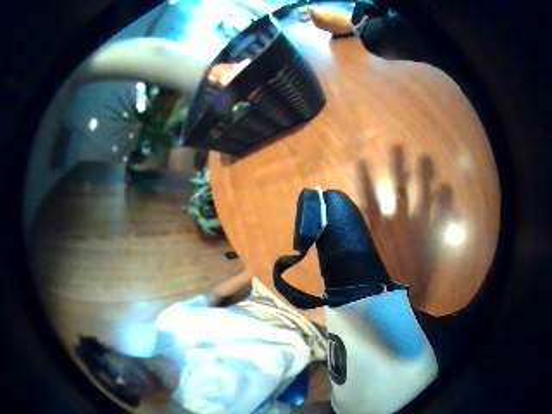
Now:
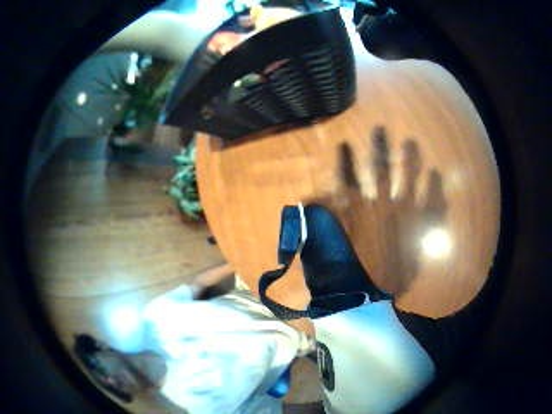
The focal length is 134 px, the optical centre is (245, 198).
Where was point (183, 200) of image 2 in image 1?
[201, 218]
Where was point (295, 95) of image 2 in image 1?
[275, 111]
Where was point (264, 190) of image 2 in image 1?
[266, 190]
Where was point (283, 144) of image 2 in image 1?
[276, 150]
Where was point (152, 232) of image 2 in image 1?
[172, 248]
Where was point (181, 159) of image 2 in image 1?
[197, 181]
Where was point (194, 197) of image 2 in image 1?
[210, 215]
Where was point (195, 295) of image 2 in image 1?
[211, 303]
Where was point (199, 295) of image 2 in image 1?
[215, 304]
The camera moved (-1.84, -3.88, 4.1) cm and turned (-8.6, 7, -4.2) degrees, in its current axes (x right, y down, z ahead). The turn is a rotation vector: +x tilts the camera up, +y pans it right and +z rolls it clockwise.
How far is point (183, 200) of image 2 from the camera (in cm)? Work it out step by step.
In image 1: (201, 218)
Lens distortion: small
Without the rotation = (201, 218) rotated by (8.6, -7, 4.2) degrees = (182, 194)
Shift in y = 194 − 200 = -6 px, too small to triangulate
Estimated depth ≈ 90.6 cm
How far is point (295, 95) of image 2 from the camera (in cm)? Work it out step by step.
In image 1: (275, 111)
Lens distortion: too large to triangulate
Estimated depth ≈ 11.2 cm
